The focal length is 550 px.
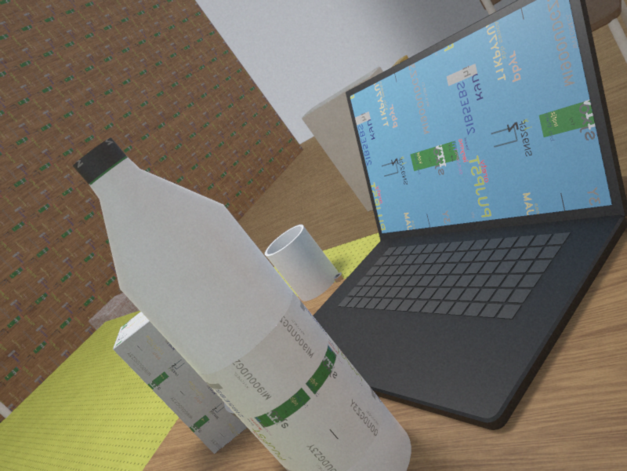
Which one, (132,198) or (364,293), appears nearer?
(132,198)

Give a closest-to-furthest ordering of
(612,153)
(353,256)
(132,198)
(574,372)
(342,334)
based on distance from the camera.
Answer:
1. (132,198)
2. (574,372)
3. (612,153)
4. (342,334)
5. (353,256)

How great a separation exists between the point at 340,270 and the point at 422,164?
0.711ft

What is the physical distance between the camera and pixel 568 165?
0.502 metres

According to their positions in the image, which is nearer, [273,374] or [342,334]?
[273,374]

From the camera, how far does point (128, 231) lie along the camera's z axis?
13.20 inches

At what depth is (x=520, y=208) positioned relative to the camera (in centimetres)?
55.8

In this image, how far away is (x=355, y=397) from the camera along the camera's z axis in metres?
0.388

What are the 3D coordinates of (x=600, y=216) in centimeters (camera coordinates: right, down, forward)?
(25.7, -1.7, 48.9)

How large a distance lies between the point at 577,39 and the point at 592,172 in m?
0.115

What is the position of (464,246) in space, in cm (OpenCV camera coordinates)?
(16.5, 1.2, 59.7)

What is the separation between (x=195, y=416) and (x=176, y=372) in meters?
0.055

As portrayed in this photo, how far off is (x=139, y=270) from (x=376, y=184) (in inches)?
18.20

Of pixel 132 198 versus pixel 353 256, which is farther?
pixel 353 256

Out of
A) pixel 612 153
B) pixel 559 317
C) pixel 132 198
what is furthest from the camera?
pixel 612 153

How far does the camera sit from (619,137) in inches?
77.05

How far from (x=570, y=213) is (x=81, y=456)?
2.521ft

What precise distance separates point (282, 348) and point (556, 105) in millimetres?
340

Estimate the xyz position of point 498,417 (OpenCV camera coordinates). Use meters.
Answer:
(0.128, 0.125, 0.376)

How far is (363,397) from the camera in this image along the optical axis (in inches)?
15.55

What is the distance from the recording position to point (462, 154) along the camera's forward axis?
60.5 cm

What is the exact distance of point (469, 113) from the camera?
1.913 feet

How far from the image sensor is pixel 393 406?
0.473 m
